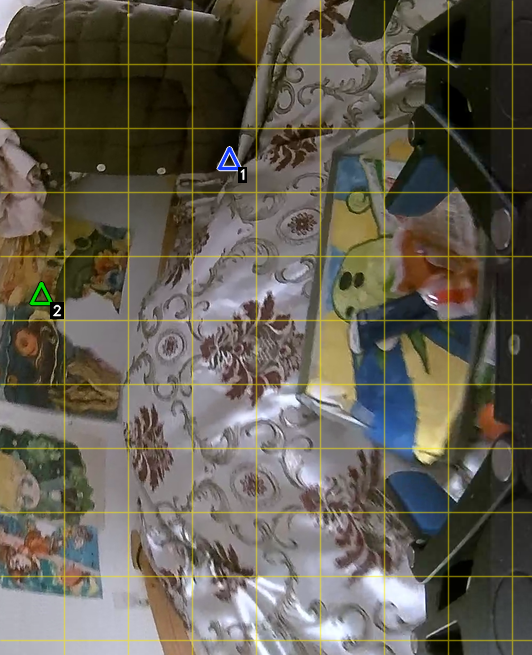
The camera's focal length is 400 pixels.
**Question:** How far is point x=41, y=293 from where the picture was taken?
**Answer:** 94.9 cm.

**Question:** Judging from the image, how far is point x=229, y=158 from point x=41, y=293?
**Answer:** ~60.6 cm

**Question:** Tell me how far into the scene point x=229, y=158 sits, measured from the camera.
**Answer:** About 83.0 cm from the camera.

